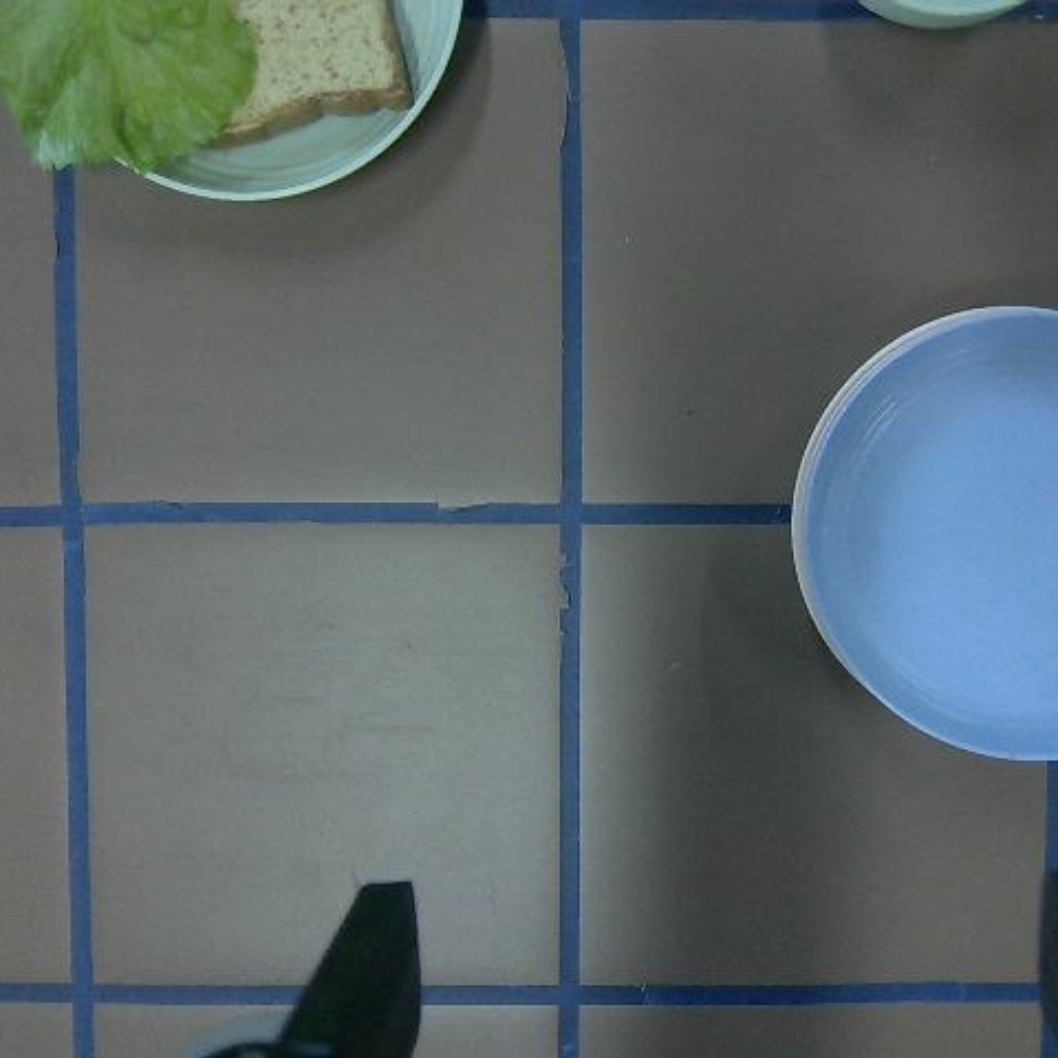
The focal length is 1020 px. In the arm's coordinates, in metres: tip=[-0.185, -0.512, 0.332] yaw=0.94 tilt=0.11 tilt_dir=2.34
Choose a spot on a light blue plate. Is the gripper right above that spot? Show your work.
Light blue plate: pixel (1030, 512)
Spot straight below the gripper: (662, 647)
Offset right in the picture ≈ 0.179 m
Offset up in the picture ≈ 0.062 m
Picture right, in the arm's axes = (cos(yaw), sin(yaw)) = (cos(0.94), sin(0.94)) = (0.590, 0.808)
Picture up, in the arm's axes = (-sin(yaw), cos(yaw)) = (-0.808, 0.590)
Move = offset right × picture right + offset up × picture up = 0.179 × (0.590, 0.808) + 0.062 × (-0.808, 0.590) = (0.056, 0.181) m
New position = tip + move = (-0.185, -0.512) + (0.056, 0.181) = (-0.129, -0.331) m
Length of the move = √(0.056² + 0.181²) = 0.189 m
Lined up (within 0.02 m)? 0.189 ≥ 0.02, so no
